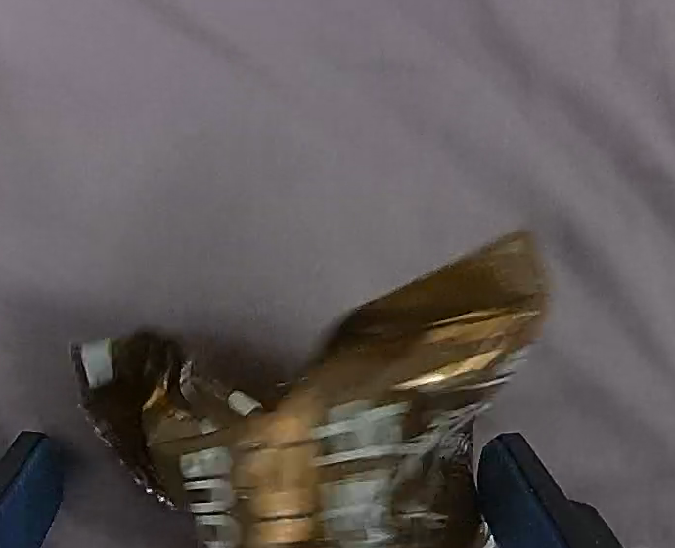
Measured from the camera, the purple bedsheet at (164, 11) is 13.4 cm away.
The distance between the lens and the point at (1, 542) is 7.6 cm.
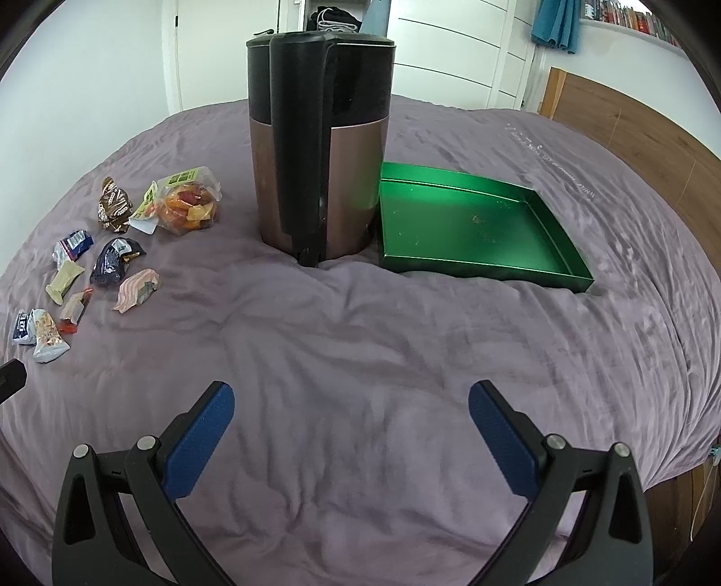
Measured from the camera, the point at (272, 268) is 24.9 cm away.
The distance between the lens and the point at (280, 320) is 21.4 cm.
